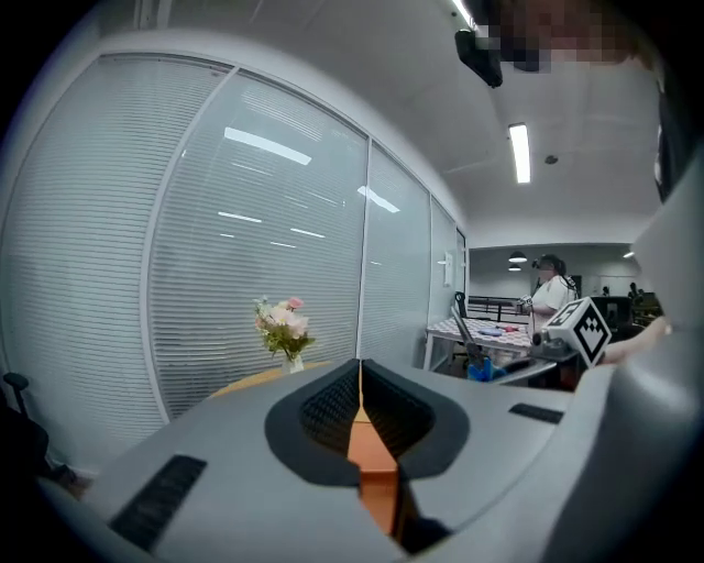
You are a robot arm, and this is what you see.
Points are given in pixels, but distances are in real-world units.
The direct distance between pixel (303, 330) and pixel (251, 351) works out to 481 mm.
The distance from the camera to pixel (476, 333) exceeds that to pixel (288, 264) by 584 mm.
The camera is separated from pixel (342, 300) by 988 mm.
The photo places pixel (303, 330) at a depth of 381 mm.
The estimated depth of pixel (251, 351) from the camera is 652 mm.
